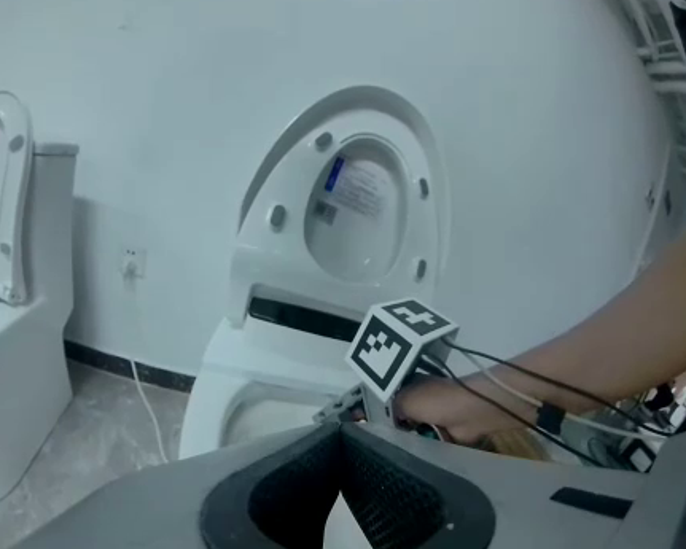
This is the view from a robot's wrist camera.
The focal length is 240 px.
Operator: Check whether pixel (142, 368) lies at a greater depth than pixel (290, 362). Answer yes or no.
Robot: yes
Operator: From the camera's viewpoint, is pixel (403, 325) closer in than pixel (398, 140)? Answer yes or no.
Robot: yes
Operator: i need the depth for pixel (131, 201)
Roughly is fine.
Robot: Pixel (131, 201) appears at a camera distance of 48 cm.
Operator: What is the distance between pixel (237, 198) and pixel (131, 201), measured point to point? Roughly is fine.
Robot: Going straight from pixel (237, 198) to pixel (131, 201) covers 29 cm.
